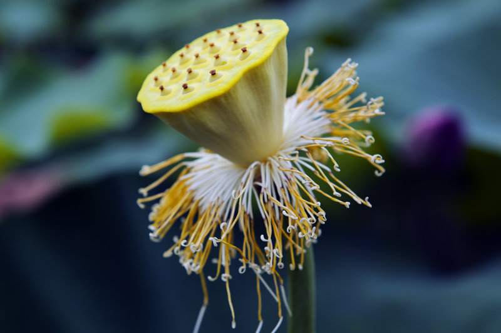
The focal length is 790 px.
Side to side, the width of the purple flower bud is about 6.9 cm.
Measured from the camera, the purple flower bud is 87.3 cm away.
